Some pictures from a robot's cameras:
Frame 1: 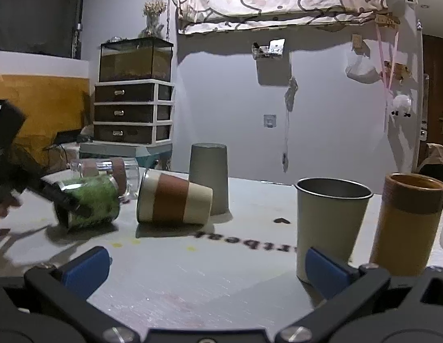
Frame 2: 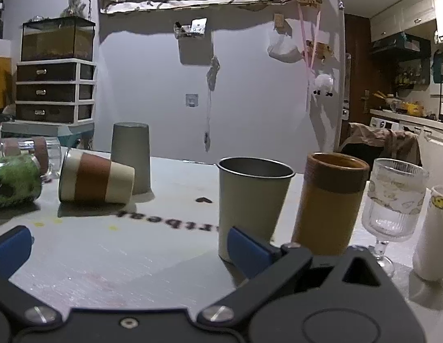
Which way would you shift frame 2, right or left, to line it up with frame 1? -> right
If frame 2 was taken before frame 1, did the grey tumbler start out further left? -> yes
